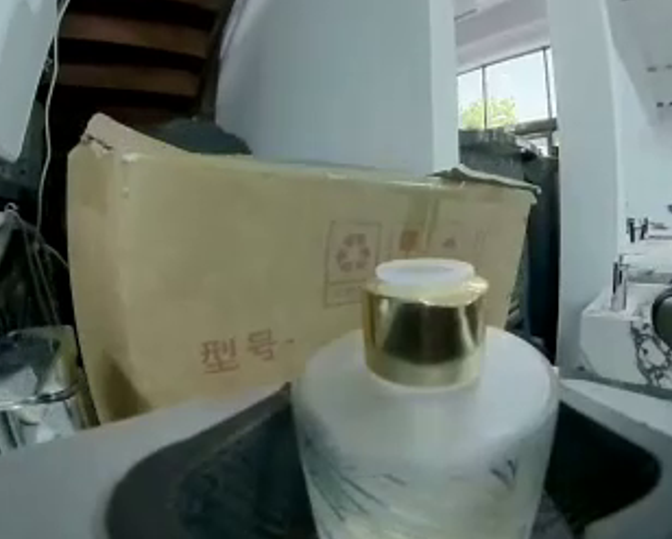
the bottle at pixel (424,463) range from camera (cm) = 4.9
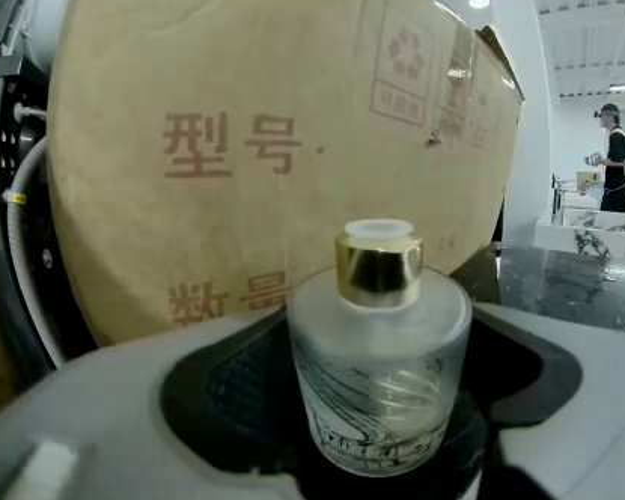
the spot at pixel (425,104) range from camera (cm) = 11.7
